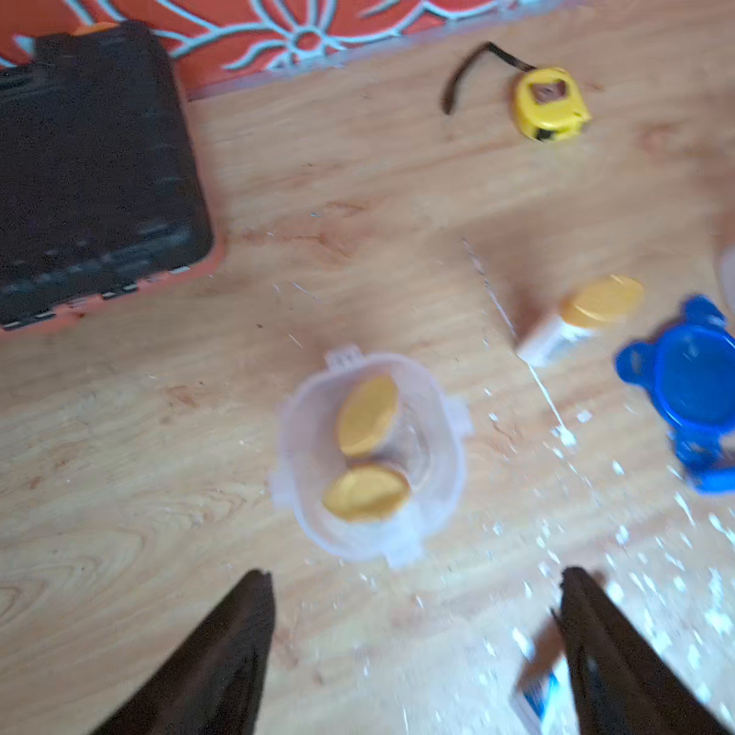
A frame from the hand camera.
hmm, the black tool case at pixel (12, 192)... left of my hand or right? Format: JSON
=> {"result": "left"}
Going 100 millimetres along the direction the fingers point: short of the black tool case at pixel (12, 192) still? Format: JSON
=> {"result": true}
